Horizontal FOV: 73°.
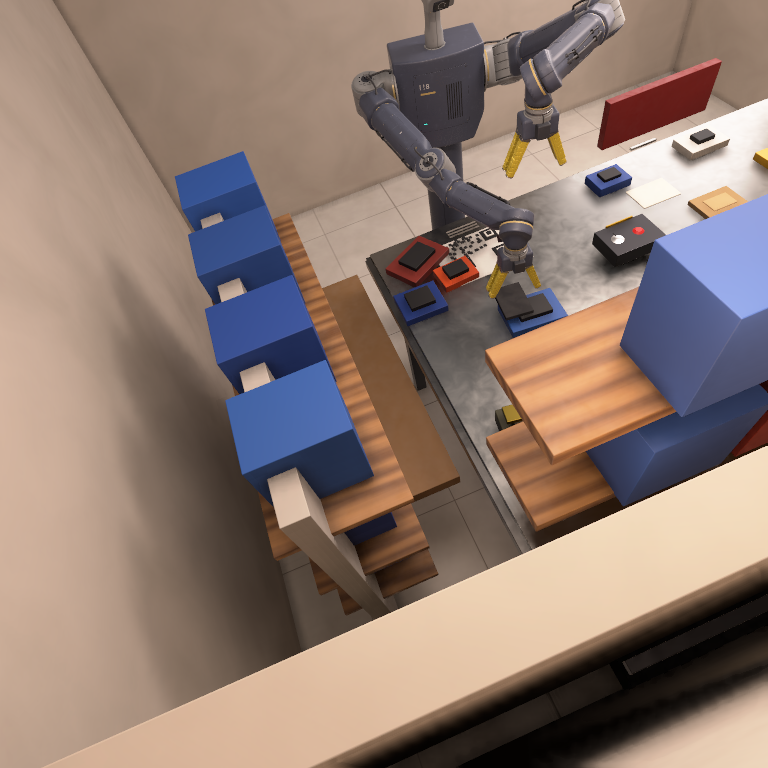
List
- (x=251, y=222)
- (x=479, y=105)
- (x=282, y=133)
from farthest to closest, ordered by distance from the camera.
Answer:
(x=282, y=133)
(x=479, y=105)
(x=251, y=222)

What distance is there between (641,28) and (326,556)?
3.99m

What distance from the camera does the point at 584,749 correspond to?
595 millimetres

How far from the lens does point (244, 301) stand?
3.930 feet

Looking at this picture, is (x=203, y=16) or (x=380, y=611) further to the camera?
(x=203, y=16)

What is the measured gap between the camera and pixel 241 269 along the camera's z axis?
1.31m

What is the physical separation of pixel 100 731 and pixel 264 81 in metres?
3.02

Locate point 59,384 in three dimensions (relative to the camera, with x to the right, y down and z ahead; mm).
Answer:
(-686, 1, 1092)

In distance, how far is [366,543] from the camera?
1.43 metres

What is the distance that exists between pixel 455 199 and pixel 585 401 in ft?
2.91

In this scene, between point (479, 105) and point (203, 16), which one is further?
point (203, 16)

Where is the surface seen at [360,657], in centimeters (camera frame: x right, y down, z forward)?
(-2.0, 22.7, 42.9)

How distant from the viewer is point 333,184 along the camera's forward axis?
347.3 centimetres

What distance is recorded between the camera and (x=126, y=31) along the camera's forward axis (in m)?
2.47

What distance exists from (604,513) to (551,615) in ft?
3.17

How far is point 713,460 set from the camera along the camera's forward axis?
0.99 metres

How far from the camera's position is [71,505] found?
37.99 inches

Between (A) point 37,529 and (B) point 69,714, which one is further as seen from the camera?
(A) point 37,529

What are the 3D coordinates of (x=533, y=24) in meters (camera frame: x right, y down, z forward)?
(0.907, -2.182, 3.134)

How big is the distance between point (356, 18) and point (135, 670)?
10.182 ft

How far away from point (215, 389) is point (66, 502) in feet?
4.65

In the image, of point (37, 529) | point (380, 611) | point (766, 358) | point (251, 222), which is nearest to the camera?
point (766, 358)

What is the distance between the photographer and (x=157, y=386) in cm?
164.8
